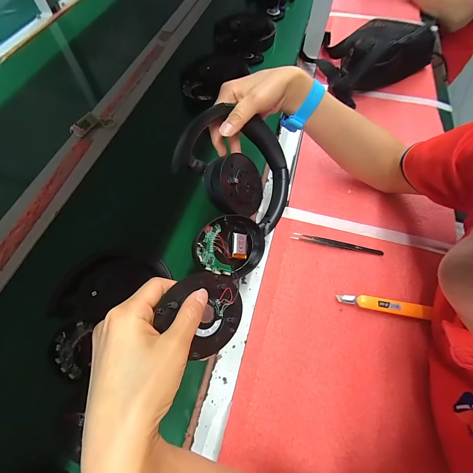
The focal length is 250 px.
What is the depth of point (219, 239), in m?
0.25
